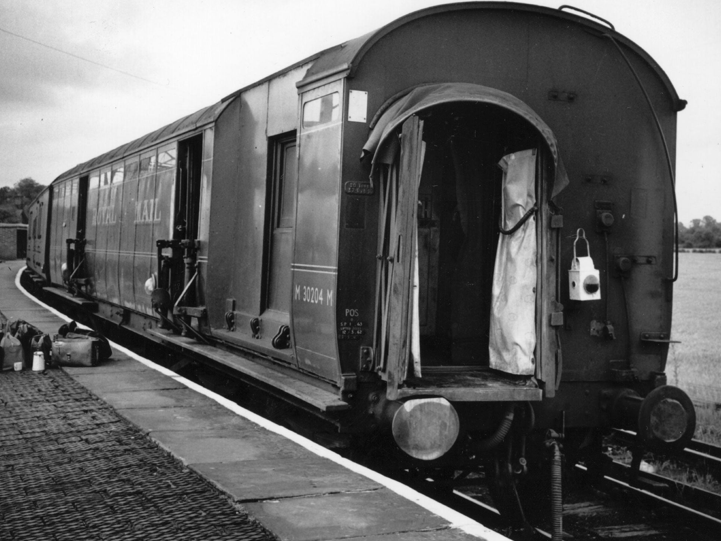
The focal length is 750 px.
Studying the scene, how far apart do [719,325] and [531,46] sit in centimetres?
1418

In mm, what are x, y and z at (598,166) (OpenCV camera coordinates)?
(1886, -822, 5896)

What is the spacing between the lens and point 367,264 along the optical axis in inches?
209

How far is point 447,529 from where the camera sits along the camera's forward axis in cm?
381

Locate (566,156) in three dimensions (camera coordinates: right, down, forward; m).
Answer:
(1.61, -0.89, 5.82)

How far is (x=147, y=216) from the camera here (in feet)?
35.2

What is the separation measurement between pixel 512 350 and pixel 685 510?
80.7 inches

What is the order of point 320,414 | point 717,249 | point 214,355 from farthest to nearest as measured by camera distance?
point 717,249 → point 214,355 → point 320,414

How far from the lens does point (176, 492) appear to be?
4.38 metres

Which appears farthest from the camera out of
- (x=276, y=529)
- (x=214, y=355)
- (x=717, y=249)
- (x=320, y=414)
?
(x=717, y=249)

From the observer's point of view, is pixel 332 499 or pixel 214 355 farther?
pixel 214 355

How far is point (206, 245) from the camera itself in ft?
26.5

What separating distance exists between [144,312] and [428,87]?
6.54 metres

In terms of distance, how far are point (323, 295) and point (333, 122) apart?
127cm

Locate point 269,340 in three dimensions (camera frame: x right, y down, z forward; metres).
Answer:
(-0.84, 0.65, 6.90)

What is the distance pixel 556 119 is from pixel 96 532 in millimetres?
4296

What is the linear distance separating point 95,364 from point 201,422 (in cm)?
322

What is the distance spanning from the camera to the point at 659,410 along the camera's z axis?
17.8ft

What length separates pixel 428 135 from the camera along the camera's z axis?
236 inches

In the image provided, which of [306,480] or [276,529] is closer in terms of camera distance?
[276,529]

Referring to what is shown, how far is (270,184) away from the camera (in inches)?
280

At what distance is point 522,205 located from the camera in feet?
17.9
